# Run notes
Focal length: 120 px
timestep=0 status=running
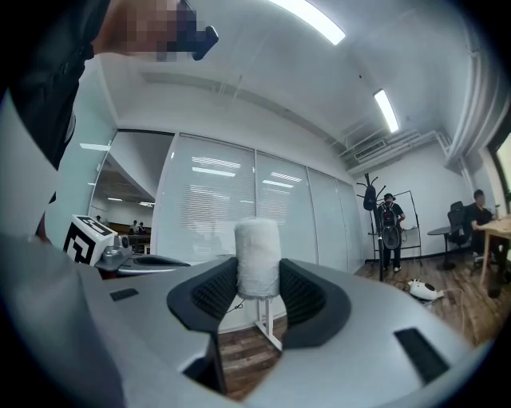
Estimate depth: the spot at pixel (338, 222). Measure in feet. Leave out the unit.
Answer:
7.3
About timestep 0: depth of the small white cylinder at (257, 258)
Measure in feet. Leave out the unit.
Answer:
0.3
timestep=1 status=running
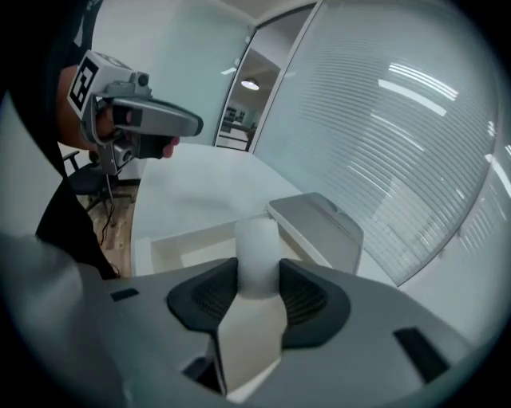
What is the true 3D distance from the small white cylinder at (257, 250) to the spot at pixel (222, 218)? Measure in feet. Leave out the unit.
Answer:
0.6
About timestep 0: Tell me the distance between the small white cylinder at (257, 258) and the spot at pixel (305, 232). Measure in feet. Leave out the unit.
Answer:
6.1
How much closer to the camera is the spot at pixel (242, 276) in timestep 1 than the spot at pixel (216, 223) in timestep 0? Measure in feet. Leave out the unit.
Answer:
3.8
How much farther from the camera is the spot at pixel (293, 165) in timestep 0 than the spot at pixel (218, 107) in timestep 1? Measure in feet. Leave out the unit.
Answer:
2.6
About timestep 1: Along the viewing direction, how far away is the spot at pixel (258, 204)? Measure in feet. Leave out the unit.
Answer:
1.2
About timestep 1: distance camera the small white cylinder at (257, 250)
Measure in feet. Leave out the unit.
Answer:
0.3
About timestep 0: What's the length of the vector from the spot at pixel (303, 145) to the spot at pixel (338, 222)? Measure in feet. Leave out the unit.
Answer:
5.8
